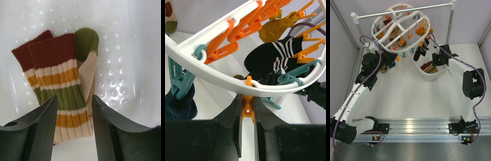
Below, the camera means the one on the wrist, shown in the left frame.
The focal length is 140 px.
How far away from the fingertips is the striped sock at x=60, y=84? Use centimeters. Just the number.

4.8

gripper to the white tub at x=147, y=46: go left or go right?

right

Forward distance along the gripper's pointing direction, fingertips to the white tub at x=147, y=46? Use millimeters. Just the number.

79

